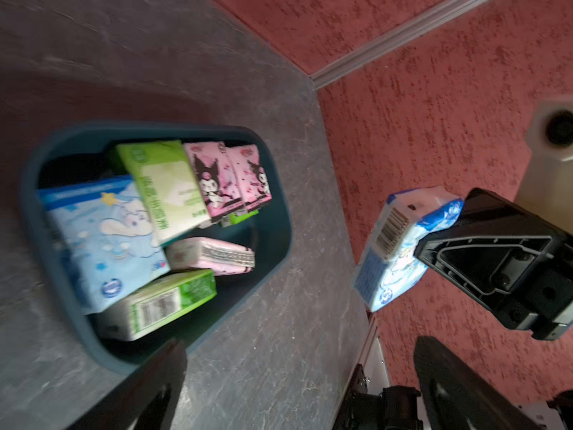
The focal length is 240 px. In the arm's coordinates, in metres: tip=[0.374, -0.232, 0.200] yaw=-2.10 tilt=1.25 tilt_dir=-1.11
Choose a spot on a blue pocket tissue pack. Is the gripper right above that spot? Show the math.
Blue pocket tissue pack: pixel (114, 254)
Where the gripper would land: (122, 344)
Offset right in the image ~ -0.027 m
Offset up in the image ~ 0.048 m
Image right, in the arm's axes = (cos(yaw), sin(yaw)) = (cos(-2.10), sin(-2.10)) = (-0.505, -0.863)
Image up, in the arm's axes = (-sin(yaw), cos(yaw)) = (0.863, -0.505)
Move = offset right * image right + offset up * image up = -0.027 * (-0.505, -0.863) + 0.048 * (0.863, -0.505) = (0.055, -0.001) m
Goal = tip + move = (0.374, -0.232) + (0.055, -0.001) = (0.429, -0.233) m
Length of the move = sqrt(0.055**2 + (-0.001)**2) = 0.055 m
Lined up (within 0.02 m)? 0.055 >= 0.02, so no
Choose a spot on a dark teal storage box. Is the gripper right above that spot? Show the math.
Dark teal storage box: pixel (264, 232)
Where the gripper would land: (122, 344)
Offset right in the image ~ 0.163 m
Offset up in the image ~ 0.133 m
Image right, in the arm's axes = (cos(yaw), sin(yaw)) = (cos(-2.10), sin(-2.10)) = (-0.505, -0.863)
Image up, in the arm's axes = (-sin(yaw), cos(yaw)) = (0.863, -0.505)
Move = offset right * image right + offset up * image up = 0.163 * (-0.505, -0.863) + 0.133 * (0.863, -0.505) = (0.032, -0.208) m
Goal = tip + move = (0.374, -0.232) + (0.032, -0.208) = (0.406, -0.440) m
Length of the move = sqrt(0.032**2 + (-0.208)**2) = 0.210 m
Lined up (within 0.02 m)? 0.210 >= 0.02, so no
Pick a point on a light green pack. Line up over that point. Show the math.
Light green pack: pixel (157, 163)
Where the gripper would land: (122, 344)
Offset right in the image ~ -0.016 m, after correcting for the viewing angle (in raw pixels, the point is right of the landing spot)
Offset up in the image ~ 0.121 m
Image right, in the arm's axes = (cos(yaw), sin(yaw)) = (cos(-2.10), sin(-2.10)) = (-0.505, -0.863)
Image up, in the arm's axes = (-sin(yaw), cos(yaw)) = (0.863, -0.505)
Move = offset right * image right + offset up * image up = -0.016 * (-0.505, -0.863) + 0.121 * (0.863, -0.505) = (0.113, -0.047) m
Goal = tip + move = (0.374, -0.232) + (0.113, -0.047) = (0.487, -0.279) m
Length of the move = sqrt(0.113**2 + (-0.047)**2) = 0.122 m
Lined up before moving (within 0.02 m)? 0.122 >= 0.02, so no
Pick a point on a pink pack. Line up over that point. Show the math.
Pink pack: pixel (207, 154)
Where the gripper would land: (122, 344)
Offset right in the image ~ 0.024 m
Offset up in the image ~ 0.155 m
Image right, in the arm's axes = (cos(yaw), sin(yaw)) = (cos(-2.10), sin(-2.10)) = (-0.505, -0.863)
Image up, in the arm's axes = (-sin(yaw), cos(yaw)) = (0.863, -0.505)
Move = offset right * image right + offset up * image up = 0.024 * (-0.505, -0.863) + 0.155 * (0.863, -0.505) = (0.122, -0.099) m
Goal = tip + move = (0.374, -0.232) + (0.122, -0.099) = (0.496, -0.331) m
Length of the move = sqrt(0.122**2 + (-0.099)**2) = 0.157 m
Lined up before moving (within 0.02 m)? 0.157 >= 0.02, so no
